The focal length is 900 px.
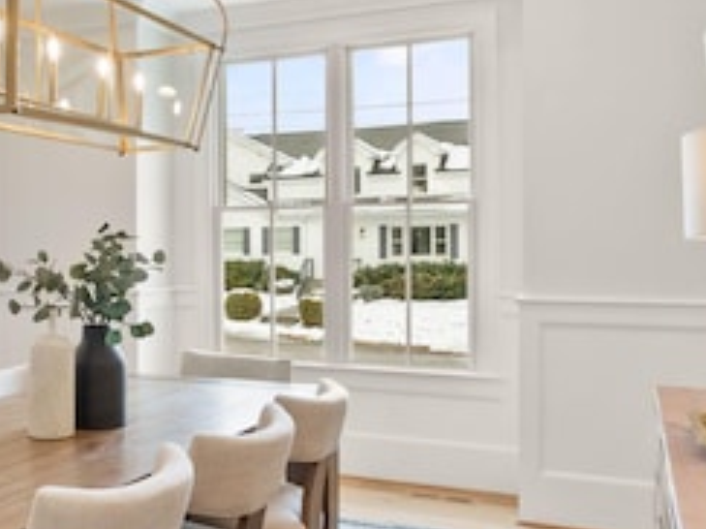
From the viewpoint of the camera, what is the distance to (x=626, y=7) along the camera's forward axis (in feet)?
14.2

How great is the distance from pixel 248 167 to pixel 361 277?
0.96 meters

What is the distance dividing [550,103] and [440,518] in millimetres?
1985

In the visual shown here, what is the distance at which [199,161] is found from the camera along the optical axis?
5.51m

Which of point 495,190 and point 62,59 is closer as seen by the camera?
point 62,59

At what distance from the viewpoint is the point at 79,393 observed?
259 cm

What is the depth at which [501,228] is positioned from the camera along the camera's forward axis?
5110 mm

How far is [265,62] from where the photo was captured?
5.46m

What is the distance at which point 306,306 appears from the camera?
17.8 ft

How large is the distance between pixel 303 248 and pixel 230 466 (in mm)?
3401

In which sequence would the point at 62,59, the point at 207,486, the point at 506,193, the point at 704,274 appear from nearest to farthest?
1. the point at 207,486
2. the point at 62,59
3. the point at 704,274
4. the point at 506,193

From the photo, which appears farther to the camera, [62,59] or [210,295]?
[210,295]

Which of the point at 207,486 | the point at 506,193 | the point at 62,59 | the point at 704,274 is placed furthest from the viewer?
the point at 506,193

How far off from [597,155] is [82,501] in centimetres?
335

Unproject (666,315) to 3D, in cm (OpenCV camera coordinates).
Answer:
(129, 22, 426)

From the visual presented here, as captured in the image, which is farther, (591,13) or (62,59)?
(591,13)

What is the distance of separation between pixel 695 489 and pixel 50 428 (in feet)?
5.19

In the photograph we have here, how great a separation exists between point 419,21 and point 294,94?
81 centimetres

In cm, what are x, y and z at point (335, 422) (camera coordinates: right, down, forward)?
(-7, 47, 275)

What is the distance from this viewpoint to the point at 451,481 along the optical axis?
5062 mm

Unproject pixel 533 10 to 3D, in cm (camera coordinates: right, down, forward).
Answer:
(78, -117, 444)

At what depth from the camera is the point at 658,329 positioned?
4.28 meters

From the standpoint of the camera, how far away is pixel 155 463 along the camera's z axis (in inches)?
86.4
